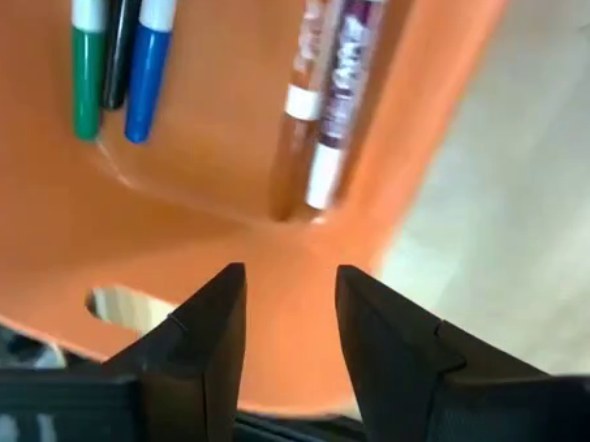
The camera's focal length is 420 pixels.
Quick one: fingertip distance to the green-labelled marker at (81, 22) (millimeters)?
113 mm
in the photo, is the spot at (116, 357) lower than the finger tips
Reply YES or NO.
YES
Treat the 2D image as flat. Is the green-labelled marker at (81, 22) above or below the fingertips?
above
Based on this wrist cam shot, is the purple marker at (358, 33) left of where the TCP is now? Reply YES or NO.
NO
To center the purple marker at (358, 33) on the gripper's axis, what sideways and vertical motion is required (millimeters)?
right: 19 mm and up: 63 mm
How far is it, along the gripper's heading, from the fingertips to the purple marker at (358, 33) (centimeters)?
3.9 cm
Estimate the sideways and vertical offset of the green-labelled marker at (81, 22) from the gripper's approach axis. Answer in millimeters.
left: 70 mm and up: 68 mm
